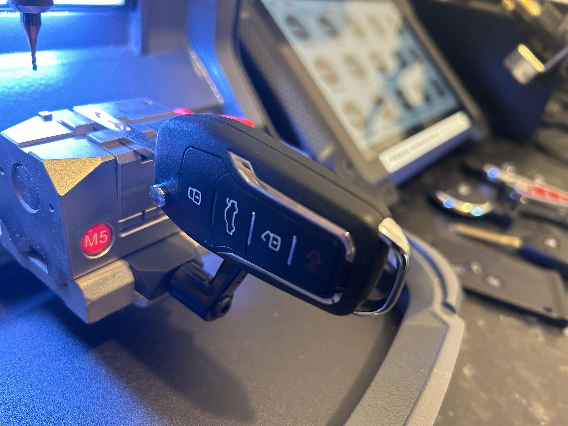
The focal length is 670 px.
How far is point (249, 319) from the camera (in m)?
0.227
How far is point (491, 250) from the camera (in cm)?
29.5
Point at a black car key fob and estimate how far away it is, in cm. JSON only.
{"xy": [277, 214], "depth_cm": 16.1}
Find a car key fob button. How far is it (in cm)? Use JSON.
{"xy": [199, 190], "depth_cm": 17.4}
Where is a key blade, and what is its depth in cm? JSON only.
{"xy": [121, 129], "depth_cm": 19.9}
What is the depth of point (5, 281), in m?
0.224
